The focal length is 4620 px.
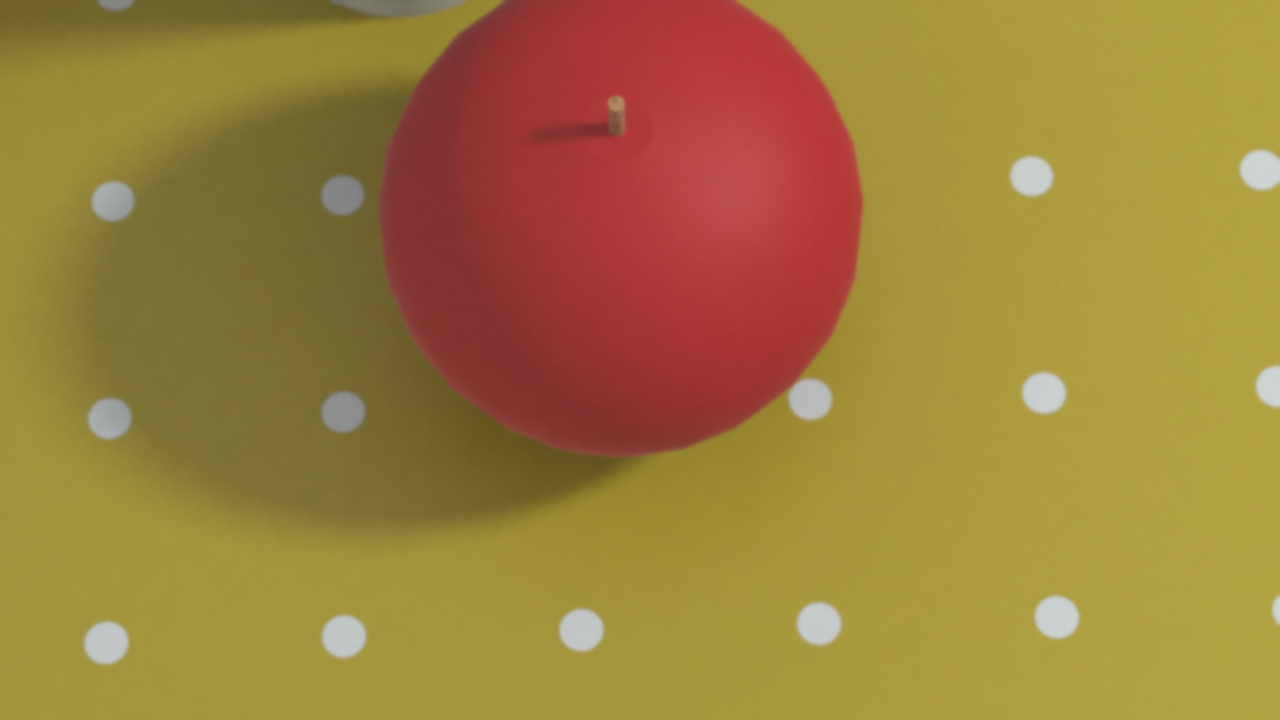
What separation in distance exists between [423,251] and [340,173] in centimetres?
6.9

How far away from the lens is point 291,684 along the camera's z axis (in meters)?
0.765

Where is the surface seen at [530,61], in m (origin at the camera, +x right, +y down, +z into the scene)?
(-0.017, -0.047, 0.727)

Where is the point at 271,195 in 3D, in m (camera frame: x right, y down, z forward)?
(-0.063, -0.028, 0.794)

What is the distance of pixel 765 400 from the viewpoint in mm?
744

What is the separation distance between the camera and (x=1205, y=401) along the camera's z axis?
0.779m

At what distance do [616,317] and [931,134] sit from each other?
100 millimetres

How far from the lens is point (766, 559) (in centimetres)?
77.1

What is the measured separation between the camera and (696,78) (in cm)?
72.4

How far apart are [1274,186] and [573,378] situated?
14.1cm

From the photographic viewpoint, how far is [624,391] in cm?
72.6

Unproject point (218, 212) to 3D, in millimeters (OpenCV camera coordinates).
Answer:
(-72, -25, 793)

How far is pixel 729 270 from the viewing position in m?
0.720

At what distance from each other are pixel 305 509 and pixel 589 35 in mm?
102

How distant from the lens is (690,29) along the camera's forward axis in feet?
2.396

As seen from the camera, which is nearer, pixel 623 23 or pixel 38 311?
pixel 623 23

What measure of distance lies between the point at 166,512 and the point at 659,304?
106 mm

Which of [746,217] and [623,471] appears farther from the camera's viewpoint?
[623,471]

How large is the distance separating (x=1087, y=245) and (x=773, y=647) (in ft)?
0.293

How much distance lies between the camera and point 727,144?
72.1 centimetres

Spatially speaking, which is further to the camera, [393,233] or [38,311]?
[38,311]
